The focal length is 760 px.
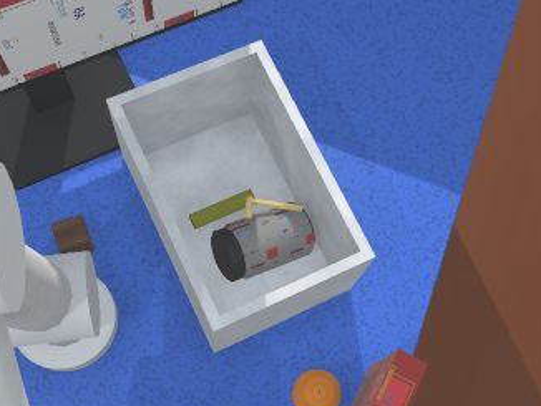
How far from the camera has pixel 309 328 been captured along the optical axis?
39.28 inches

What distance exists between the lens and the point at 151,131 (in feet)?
3.282

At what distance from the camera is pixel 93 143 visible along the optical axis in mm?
1051

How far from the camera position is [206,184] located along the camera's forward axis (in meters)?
1.050

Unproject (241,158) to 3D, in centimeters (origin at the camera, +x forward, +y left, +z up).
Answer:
(106.6, 4.0, 6.2)

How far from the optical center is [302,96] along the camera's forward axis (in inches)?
43.59

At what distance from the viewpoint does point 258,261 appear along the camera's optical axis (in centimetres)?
92.7

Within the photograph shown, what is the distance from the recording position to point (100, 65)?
1.090 meters

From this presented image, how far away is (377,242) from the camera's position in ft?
3.422

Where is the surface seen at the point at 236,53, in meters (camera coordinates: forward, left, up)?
(0.930, 0.041, 0.179)

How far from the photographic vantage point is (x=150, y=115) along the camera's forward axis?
956 mm

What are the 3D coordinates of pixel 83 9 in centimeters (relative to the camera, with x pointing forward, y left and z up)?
(88.3, 21.2, 22.0)
